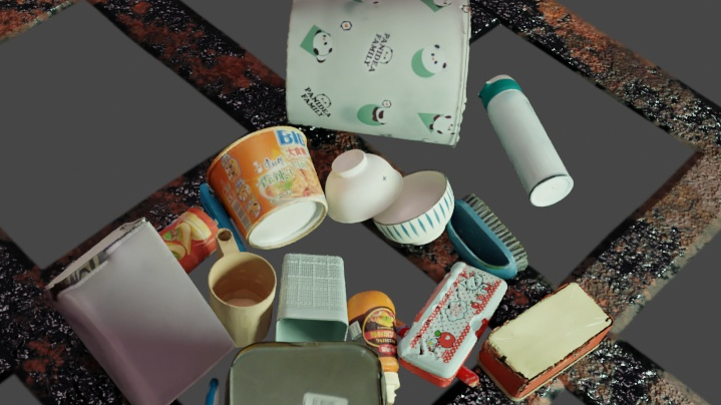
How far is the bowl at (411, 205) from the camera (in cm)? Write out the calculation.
Edges: (443, 173), (392, 241)
True size parallel to the image plane ≈ 11.9 cm
Size in the image = √((443 − 392)² + (241 − 173)²) = 85 px
Focal length ≈ 920 px
Distance = focal length × true size / size in the image = 920 × 11.9 / 85 = 128.8 cm
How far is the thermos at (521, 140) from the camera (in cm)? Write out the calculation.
Edges: (493, 77), (557, 203)
True size parallel to the image plane ≈ 21.5 cm
Size in the image = √((557 − 493)² + (203 − 77)²) = 141 px
Distance = focal length × true size / size in the image = 920 × 21.5 / 141 = 140.3 cm
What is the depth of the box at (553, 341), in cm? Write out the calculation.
Edges: (489, 377), (596, 302)
True size parallel to the image plane ≈ 17.0 cm
Size in the image = √((596 − 489)² + (377 − 302)²) = 131 px
Distance = focal length × true size / size in the image = 920 × 17.0 / 131 = 119.4 cm
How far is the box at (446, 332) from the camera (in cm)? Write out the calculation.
Edges: (479, 269), (431, 382)
True size parallel to the image plane ≈ 16.1 cm
Size in the image = √((479 − 431)² + (382 − 269)²) = 123 px
Distance = focal length × true size / size in the image = 920 × 16.1 / 123 = 120.4 cm
